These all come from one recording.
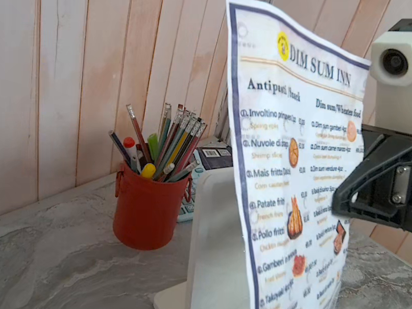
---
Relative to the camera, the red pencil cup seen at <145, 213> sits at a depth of 19.2 in.
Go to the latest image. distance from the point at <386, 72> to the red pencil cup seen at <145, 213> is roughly 14.1 in
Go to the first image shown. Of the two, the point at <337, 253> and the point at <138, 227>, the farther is the point at <138, 227>.
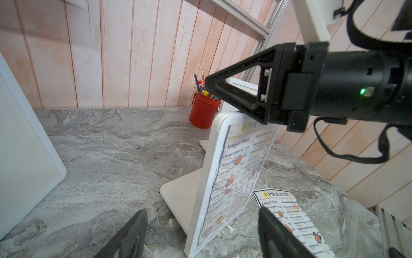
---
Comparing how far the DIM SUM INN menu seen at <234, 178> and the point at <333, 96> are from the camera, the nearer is the point at <333, 96>.
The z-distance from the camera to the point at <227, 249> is 9.9 in.
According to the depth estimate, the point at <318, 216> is 15.1 in from the camera.
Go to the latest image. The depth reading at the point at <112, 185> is 10.6 in.
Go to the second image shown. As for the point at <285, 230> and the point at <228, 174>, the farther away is the point at <228, 174>.
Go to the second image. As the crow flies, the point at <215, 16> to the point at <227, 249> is 26.3 in.
